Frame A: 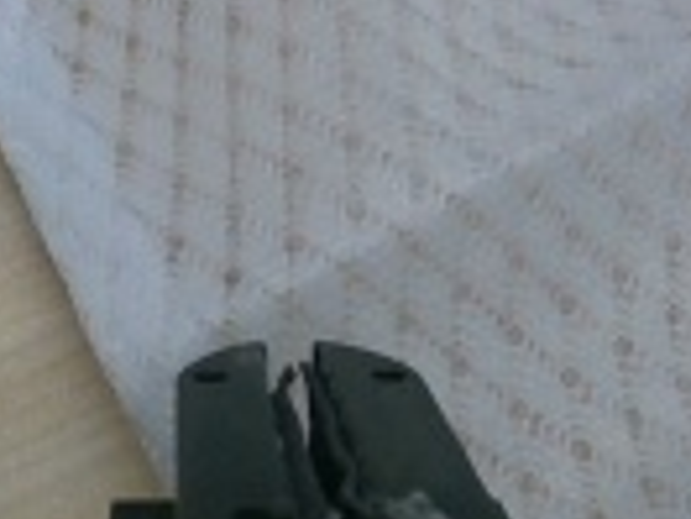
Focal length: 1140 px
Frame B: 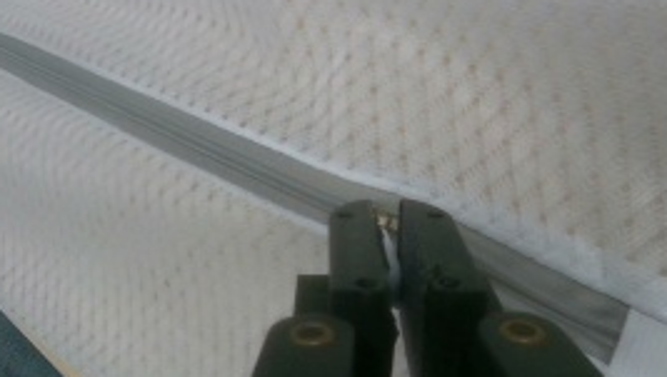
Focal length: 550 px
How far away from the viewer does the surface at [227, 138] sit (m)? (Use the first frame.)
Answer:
Depth: 0.132 metres.
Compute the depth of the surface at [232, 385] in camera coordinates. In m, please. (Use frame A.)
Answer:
Approximately 0.093 metres.
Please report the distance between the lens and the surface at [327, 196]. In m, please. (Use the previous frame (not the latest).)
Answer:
Estimated at 0.131 metres.
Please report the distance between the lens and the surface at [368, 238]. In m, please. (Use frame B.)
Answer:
Depth: 0.092 metres.
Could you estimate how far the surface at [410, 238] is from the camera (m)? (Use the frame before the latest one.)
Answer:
Around 0.132 metres.
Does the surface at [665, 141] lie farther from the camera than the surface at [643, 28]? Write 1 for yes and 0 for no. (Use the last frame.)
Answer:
0
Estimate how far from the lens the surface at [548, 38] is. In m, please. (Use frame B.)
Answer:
Depth: 0.137 metres.
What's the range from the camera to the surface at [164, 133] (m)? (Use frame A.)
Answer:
That's 0.131 metres.
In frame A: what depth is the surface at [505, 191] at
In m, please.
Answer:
The depth is 0.136 metres.
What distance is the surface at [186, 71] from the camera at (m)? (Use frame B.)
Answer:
About 0.199 metres from the camera.
